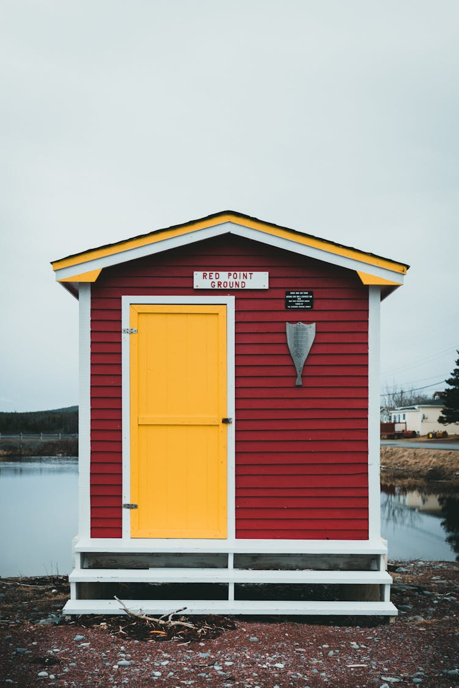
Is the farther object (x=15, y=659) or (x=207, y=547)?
(x=207, y=547)

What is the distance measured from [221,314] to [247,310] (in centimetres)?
26

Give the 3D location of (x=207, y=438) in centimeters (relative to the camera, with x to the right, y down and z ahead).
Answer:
(-22, 95, 616)

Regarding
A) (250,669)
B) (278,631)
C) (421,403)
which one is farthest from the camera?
(421,403)

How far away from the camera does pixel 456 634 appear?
5523 millimetres

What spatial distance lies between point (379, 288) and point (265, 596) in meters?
3.59

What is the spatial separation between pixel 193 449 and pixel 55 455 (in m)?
40.3

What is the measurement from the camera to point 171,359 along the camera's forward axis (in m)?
6.21

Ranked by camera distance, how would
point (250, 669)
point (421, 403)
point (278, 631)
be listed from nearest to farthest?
point (250, 669) → point (278, 631) → point (421, 403)

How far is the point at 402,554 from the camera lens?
12633 millimetres

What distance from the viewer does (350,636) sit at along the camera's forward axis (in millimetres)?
5438

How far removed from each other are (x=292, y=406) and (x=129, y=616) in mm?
2502

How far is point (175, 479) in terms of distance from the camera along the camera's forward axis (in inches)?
242

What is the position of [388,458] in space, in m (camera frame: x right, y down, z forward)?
(8.32, 6.03, 32.28)

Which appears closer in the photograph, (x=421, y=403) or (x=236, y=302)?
(x=236, y=302)

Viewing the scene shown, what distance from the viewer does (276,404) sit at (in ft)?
20.4

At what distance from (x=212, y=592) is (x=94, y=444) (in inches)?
86.4

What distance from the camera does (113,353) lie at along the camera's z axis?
6191 millimetres

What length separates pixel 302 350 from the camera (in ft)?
20.4

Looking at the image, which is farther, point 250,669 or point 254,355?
point 254,355

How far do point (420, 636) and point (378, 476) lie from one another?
1.50 meters

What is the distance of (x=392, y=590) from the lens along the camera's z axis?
7.44m

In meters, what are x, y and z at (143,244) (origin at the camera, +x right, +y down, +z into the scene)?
(-0.86, -0.99, 6.13)
